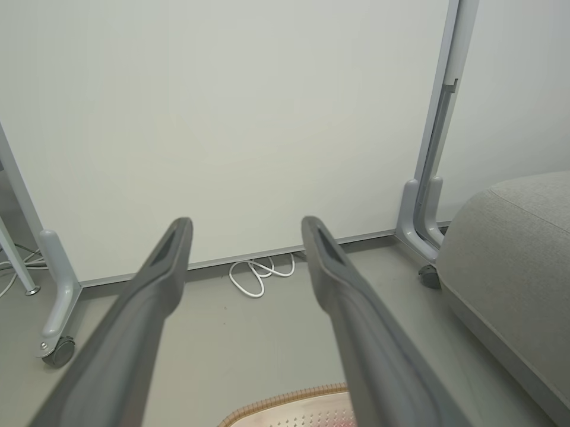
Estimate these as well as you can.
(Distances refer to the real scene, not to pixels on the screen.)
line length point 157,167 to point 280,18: 40.3 cm
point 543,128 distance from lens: 88.8 cm
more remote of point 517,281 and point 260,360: Point 260,360
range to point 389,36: 63.3 cm
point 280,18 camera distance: 55.5 cm
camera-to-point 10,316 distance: 69.8 cm
